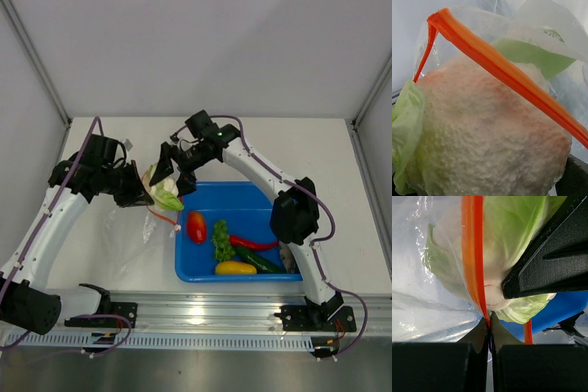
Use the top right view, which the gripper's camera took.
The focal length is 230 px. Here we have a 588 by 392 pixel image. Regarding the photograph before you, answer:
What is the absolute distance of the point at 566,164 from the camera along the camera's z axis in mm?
108

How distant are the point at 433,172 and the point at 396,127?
0.076 ft

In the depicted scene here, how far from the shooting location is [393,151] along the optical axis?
93mm

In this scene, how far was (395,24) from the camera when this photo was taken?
24.15 inches

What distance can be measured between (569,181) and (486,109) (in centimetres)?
5.2

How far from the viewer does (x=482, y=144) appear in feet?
0.30

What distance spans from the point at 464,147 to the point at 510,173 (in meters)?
0.02

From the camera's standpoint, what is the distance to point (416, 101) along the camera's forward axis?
98 mm

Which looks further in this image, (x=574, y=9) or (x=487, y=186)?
(x=574, y=9)

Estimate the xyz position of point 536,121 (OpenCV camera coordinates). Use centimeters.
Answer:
(2.1, 1.0, 10.0)

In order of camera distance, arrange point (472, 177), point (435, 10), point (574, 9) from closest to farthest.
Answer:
point (472, 177)
point (574, 9)
point (435, 10)

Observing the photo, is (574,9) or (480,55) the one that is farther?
(574,9)

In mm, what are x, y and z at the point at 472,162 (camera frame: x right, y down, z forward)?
(-7, 25, 90)

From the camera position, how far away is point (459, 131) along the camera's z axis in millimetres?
94

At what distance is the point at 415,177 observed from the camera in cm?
9.6

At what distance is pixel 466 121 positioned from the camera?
9.6cm

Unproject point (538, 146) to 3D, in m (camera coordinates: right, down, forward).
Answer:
(0.020, 0.020, 0.096)

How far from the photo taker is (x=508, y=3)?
0.51m

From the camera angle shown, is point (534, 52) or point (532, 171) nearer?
point (532, 171)

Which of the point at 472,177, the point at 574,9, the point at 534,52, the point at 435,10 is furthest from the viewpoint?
the point at 435,10

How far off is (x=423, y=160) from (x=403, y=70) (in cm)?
71.4

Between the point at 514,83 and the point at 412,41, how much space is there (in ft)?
2.13
